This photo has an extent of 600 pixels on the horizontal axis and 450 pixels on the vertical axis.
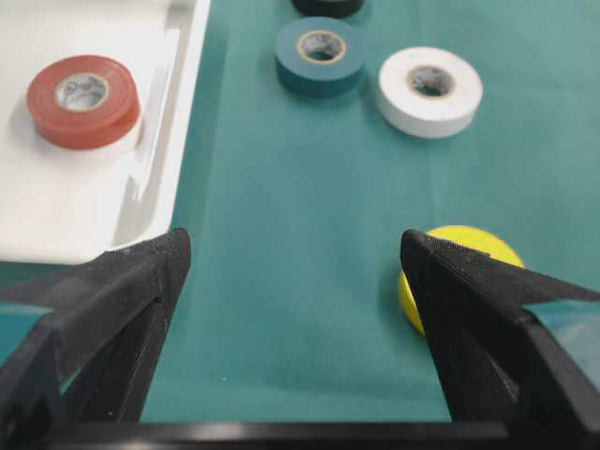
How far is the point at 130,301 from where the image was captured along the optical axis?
119mm

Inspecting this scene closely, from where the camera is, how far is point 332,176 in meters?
0.413

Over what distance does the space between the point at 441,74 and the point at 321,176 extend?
12.9cm

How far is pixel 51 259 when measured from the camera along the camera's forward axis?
326 mm

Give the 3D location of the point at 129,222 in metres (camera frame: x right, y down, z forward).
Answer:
(-0.103, 0.001, 0.384)

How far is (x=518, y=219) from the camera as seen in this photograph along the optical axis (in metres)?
0.400

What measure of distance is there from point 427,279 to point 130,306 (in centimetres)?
7.0

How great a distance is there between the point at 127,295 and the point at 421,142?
0.348 metres

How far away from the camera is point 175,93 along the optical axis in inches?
16.06

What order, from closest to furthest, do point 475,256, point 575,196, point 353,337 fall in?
point 475,256
point 353,337
point 575,196

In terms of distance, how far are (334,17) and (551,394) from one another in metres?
0.457

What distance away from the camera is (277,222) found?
0.391 meters

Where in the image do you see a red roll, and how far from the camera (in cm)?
[82,97], 42.6 cm

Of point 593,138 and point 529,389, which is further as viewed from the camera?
point 593,138

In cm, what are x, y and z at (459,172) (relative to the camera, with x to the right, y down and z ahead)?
(12.0, -3.4, 41.9)

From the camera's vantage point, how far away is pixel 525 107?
458mm

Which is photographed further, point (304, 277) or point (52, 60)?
point (52, 60)

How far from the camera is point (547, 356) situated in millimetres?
90
